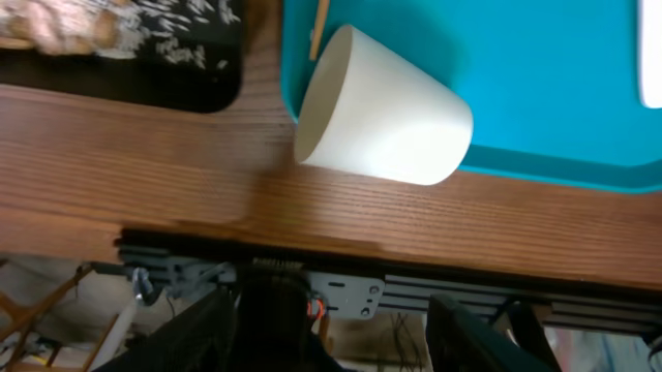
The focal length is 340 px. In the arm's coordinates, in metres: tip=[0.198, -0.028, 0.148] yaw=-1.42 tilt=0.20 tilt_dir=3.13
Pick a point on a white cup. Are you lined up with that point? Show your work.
White cup: at (387, 122)
Where the gripper would land: (336, 151)
Offset right in the picture ≈ 0.023 m
Offset up in the picture ≈ 0.013 m
Picture right, in the arm's axes = (cos(yaw), sin(yaw)) = (cos(-1.42), sin(-1.42)) = (0.150, -0.989)
Picture up, in the arm's axes = (-sin(yaw), cos(yaw)) = (0.989, 0.150)
Move = offset right × picture right + offset up × picture up = 0.023 × (0.150, -0.989) + 0.013 × (0.989, 0.150) = (0.016, -0.021) m
Goal = tip + move = (0.198, -0.028) + (0.016, -0.021) = (0.214, -0.049) m
Distance to move = √(0.016² + (-0.021)²) = 0.026 m
Lined up (within 0.02 m)? 0.026 ≥ 0.02, so no
